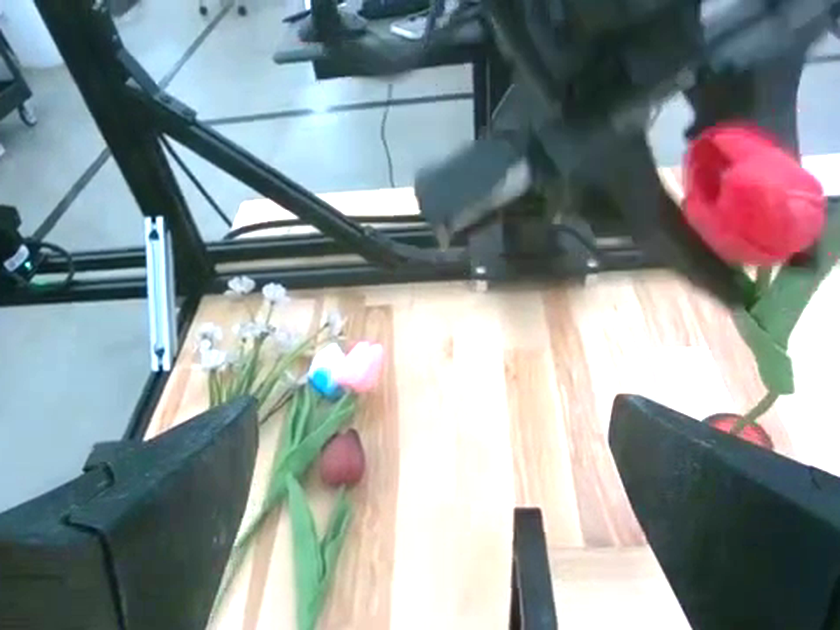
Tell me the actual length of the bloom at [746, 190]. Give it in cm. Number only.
5.2

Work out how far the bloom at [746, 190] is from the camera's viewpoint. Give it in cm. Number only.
18.2

